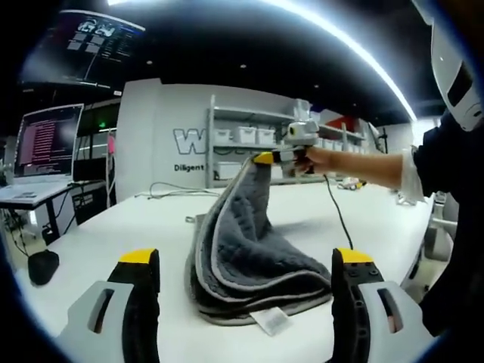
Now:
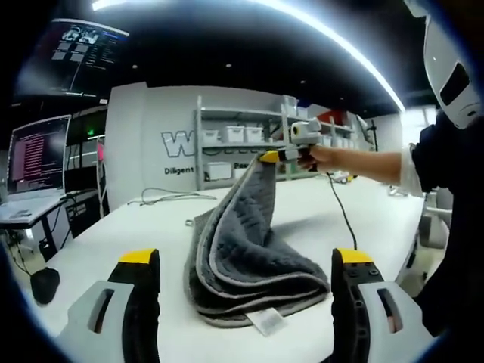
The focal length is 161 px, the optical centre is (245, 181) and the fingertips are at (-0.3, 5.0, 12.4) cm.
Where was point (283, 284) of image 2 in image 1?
[290, 283]
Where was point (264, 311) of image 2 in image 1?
[268, 311]
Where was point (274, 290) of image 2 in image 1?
[280, 288]
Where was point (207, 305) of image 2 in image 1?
[209, 304]
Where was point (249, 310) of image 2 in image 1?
[253, 309]
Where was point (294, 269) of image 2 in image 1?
[301, 268]
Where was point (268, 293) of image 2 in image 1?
[272, 291]
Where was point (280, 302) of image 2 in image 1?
[284, 302]
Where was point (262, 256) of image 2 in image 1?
[268, 257]
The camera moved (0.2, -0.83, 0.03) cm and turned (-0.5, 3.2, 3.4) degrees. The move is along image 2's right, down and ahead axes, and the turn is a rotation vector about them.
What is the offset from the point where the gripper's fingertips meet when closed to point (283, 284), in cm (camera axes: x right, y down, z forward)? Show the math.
Match in image 1: (290, 283)
Lens distortion: too large to triangulate
Depth ~ 15.5 cm
Right of the camera ~ 4.5 cm
Down from the camera ~ 12.1 cm
From the fingertips = (right, down, depth) - fingertips = (4.5, 12.1, 15.5) - (-0.3, 5.0, 12.4) = (4.8, 7.1, 3.1) cm
Would closing now pinch that exact spot? no
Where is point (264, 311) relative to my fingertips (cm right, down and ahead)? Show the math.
Match in image 1: (268, 311)
Lens distortion: too large to triangulate
Depth ~ 13.0 cm
Right of the camera ~ 2.1 cm
Down from the camera ~ 14.2 cm
From the fingertips = (right, down, depth) - fingertips = (2.1, 14.2, 13.0) - (-0.3, 5.0, 12.4) = (2.4, 9.2, 0.6) cm
Would closing now pinch that exact spot? no
